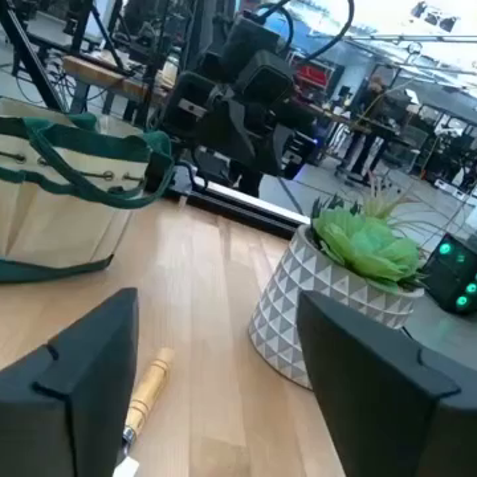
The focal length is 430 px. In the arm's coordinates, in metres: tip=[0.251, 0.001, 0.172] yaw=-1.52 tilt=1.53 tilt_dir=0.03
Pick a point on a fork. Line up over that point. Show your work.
Fork: pixel (146, 388)
Going straight down, the gripper lands: below the picture
Error right in the picture ≈ 0.021 m
Error up in the picture ≈ 0.158 m
Picture right, in the arm's axes = (cos(yaw), sin(yaw)) = (cos(-1.52), sin(-1.52)) = (0.051, -0.999)
Picture up, in the arm's axes = (-sin(yaw), cos(yaw)) = (0.999, 0.051)
Move = error right × picture right + error up × picture up = 0.021 × (0.051, -0.999) + 0.158 × (0.999, 0.051) = (0.159, -0.013) m
Goal = tip + move = (0.251, 0.001) + (0.159, -0.013) = (0.410, -0.012) m
Distance to move = √(0.159² + (-0.013)²) = 0.160 m
Lined up before the move (within 0.02 m)? 0.160 ≥ 0.02, so no
